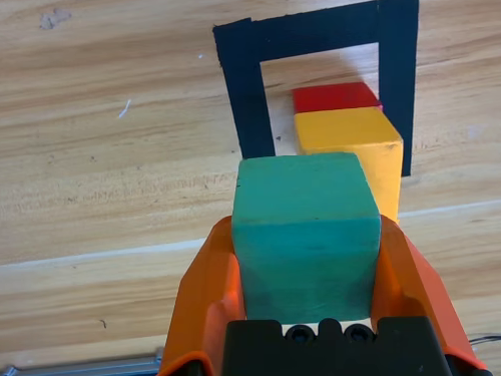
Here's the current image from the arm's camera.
will need to grip the rectangular block at column 305, row 213, how wide is it
I need it in cm. Format: JSON
=> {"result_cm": 4.0}
distance camera the rectangular block at column 305, row 213
I need it in cm. Format: JSON
=> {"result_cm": 10.9}
